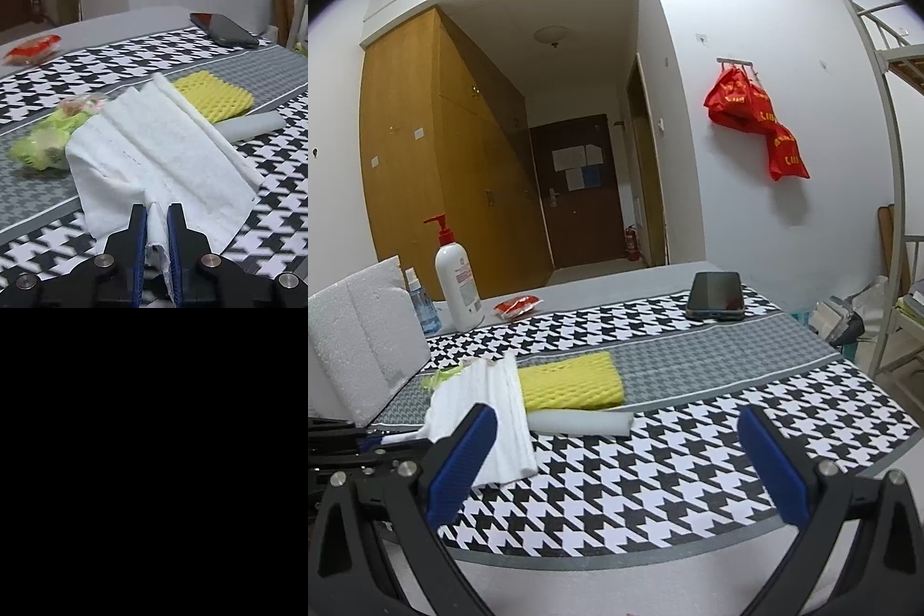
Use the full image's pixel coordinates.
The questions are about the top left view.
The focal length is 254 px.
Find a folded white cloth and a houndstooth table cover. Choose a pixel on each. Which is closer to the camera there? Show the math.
Folded white cloth: at (162, 148), depth ≈ 14.2 cm
Houndstooth table cover: at (298, 189), depth ≈ 17.1 cm
Compare the depths: 14.2 < 17.1
Closer to the camera: folded white cloth
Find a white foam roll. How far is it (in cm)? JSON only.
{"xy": [257, 124], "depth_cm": 21.1}
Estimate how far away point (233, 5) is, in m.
1.598
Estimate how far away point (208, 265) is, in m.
0.074
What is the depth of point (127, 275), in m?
0.073
